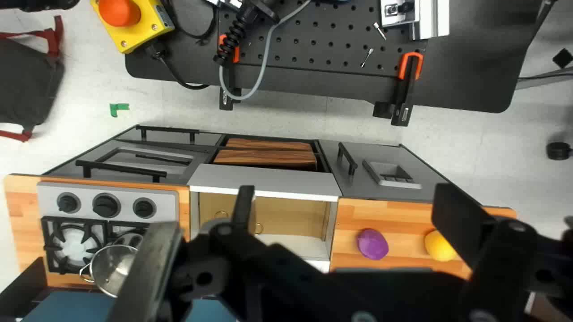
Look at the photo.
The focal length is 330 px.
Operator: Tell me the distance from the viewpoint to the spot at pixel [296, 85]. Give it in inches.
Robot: 20.3 in
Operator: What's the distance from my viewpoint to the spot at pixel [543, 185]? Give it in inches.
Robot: 54.4 in
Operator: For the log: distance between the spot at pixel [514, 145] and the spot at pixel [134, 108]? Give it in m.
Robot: 1.496 m
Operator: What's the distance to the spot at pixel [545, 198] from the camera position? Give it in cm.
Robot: 140.3 cm
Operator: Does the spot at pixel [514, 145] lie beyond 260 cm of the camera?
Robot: No
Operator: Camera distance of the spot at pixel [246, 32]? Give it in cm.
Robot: 47.8 cm
